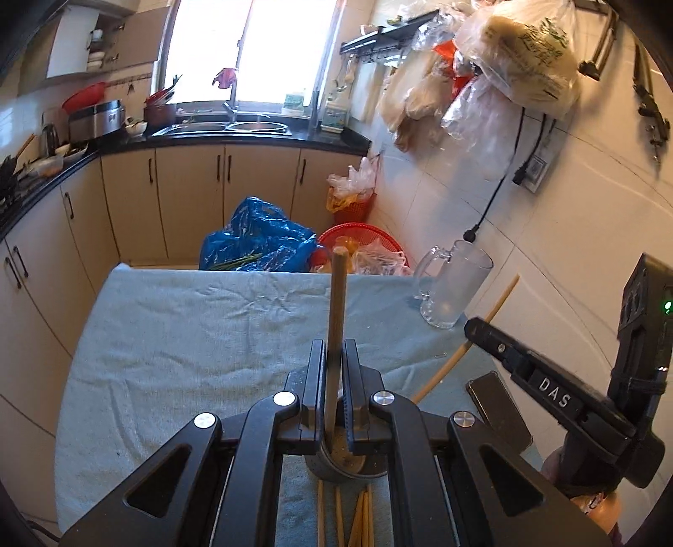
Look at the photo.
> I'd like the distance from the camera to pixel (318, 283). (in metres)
In camera coordinates, pixel (318, 283) has a depth of 0.472 m.
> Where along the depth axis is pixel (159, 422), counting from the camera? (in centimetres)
From the viewpoint of this photo, pixel (159, 422) is 21.8 cm away.
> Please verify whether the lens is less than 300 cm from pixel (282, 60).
yes
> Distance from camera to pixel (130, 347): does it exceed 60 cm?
no
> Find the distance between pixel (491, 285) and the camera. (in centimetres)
Seen from the camera, pixel (491, 285) lies at a depth of 56.2 cm.
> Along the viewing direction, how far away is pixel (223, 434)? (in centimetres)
The distance between the lens and pixel (223, 434) is 6.0 cm.
